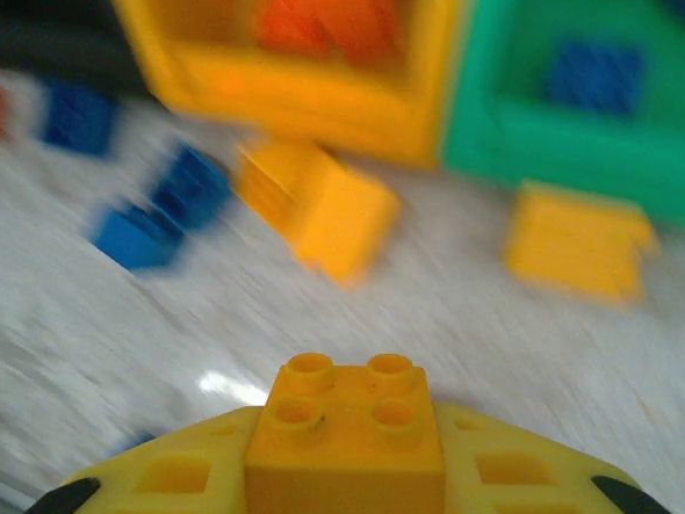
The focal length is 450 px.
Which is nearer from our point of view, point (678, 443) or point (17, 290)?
point (678, 443)

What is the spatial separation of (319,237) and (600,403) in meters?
0.131

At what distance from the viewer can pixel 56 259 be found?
251mm

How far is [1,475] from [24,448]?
0.024m

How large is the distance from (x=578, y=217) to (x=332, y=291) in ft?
0.348

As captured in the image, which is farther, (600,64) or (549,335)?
(549,335)

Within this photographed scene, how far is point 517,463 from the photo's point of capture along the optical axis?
0.229 feet

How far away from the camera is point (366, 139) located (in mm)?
170

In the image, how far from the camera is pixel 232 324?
0.734 feet

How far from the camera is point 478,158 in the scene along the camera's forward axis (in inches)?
6.13

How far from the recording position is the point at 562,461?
6.6cm

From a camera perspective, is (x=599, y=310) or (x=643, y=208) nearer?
(x=643, y=208)

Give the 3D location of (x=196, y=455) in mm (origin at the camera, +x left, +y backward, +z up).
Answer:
(23, -71, -31)

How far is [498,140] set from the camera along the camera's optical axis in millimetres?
149

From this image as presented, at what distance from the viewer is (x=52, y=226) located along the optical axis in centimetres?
25.2

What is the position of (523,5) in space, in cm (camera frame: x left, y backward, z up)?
(-7.4, -18.4, 10.3)

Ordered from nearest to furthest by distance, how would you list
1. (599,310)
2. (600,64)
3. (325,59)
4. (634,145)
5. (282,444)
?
1. (282,444)
2. (634,145)
3. (600,64)
4. (599,310)
5. (325,59)

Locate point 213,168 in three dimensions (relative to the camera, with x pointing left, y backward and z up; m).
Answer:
(0.057, -0.199, 0.039)

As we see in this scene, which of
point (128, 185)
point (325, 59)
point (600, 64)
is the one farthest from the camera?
point (128, 185)

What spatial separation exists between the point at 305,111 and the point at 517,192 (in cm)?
9.3

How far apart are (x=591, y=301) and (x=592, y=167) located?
0.063m

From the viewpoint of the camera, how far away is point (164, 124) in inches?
9.17

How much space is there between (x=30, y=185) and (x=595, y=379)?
0.304m
